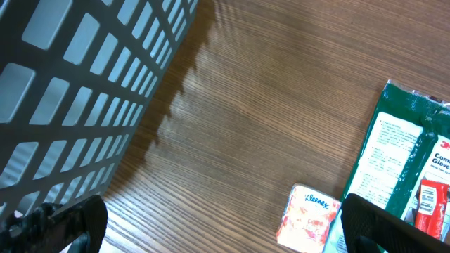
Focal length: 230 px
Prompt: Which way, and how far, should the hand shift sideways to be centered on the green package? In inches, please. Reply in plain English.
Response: The arm's lateral step to align the jaws with the green package is 8.6 inches to the right.

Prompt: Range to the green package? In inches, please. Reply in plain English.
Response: The green package sits 10.9 inches from the camera.

